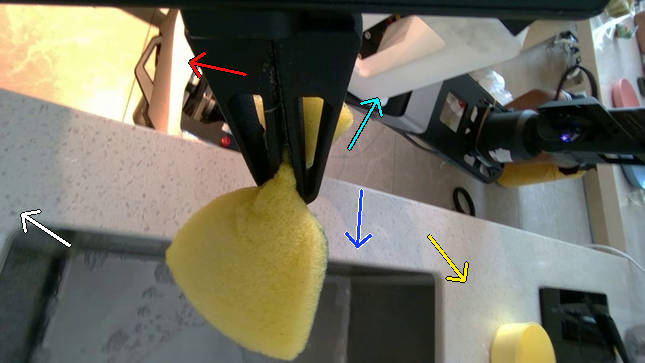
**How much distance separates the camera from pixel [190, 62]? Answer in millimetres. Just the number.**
969

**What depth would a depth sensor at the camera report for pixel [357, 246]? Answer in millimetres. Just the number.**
424

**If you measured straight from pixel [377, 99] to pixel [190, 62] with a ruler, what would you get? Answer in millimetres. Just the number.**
723

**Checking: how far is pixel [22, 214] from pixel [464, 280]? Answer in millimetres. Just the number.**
561

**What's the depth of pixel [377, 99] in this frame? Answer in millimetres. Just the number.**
476

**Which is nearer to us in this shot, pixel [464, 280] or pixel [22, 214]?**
pixel [22, 214]

